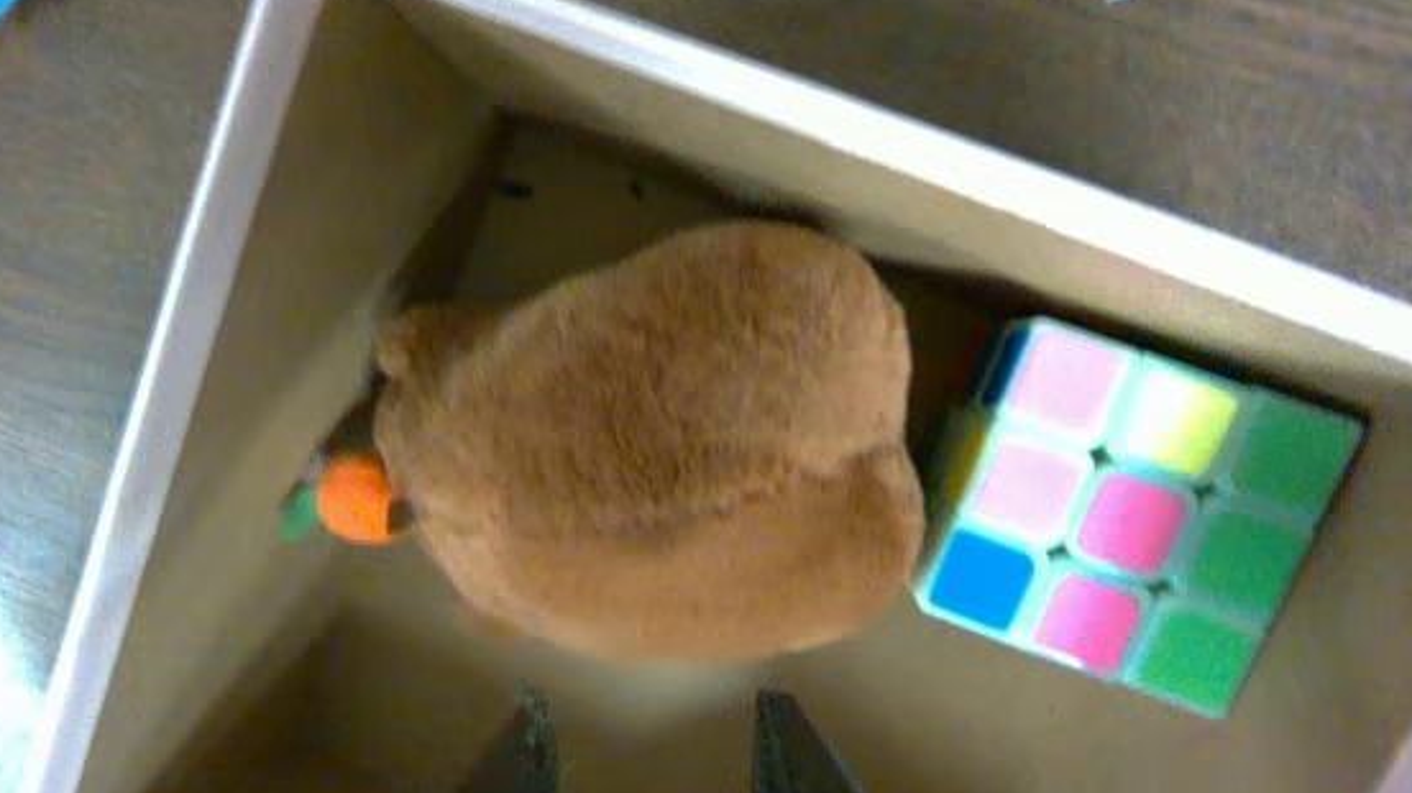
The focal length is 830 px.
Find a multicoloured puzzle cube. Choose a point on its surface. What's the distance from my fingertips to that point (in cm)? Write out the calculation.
Where the fingertips would meet: at (627, 744), depth: about 9.5 cm
Multicoloured puzzle cube: at (1134, 479), depth: about 14.4 cm
Ahead = object depth - fingertip depth = 14.4 - 9.5 = 4.9 cm
Right of the fingertips: about 8.8 cm
Down from the fingertips: about -2.8 cm
Distance = sqrt(ahead^2 + right^2 + down^2) = sqrt(4.9^2 + 8.8^2 + (-2.8)^2) = 10.5 cm
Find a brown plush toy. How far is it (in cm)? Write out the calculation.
Location: (640, 431)
Edges: (411, 501), (904, 409)
Span in the image = sqrt((904 - 411)^2 + (501 - 409)^2) = 502 px
True span: about 8.9 cm
Depth = focal length * true span / span in the image = 830 * 8.9 / 502 = 14.7 cm
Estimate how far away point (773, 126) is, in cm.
11.7
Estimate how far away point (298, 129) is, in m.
0.13
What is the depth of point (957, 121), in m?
0.20
